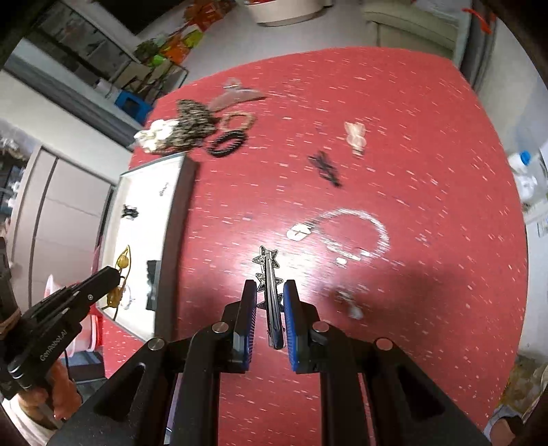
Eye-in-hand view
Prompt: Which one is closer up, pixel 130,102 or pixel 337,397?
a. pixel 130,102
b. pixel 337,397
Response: b

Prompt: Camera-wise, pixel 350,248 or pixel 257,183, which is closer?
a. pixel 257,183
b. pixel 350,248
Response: b

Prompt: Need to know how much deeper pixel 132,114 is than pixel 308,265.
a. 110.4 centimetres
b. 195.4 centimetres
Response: a

